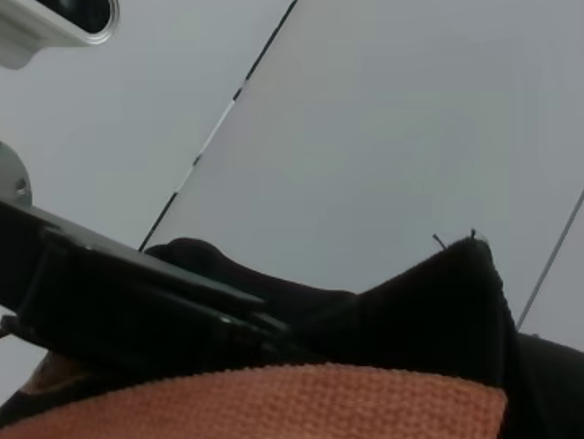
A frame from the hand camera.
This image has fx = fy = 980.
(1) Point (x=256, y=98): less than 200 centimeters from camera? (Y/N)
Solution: Y
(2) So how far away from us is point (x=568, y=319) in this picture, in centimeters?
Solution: 65.9 centimeters
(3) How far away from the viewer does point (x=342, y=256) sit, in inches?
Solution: 29.7 inches
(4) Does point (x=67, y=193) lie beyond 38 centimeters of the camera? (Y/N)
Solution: Y
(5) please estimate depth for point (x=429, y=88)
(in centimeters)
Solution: 78.0 centimeters
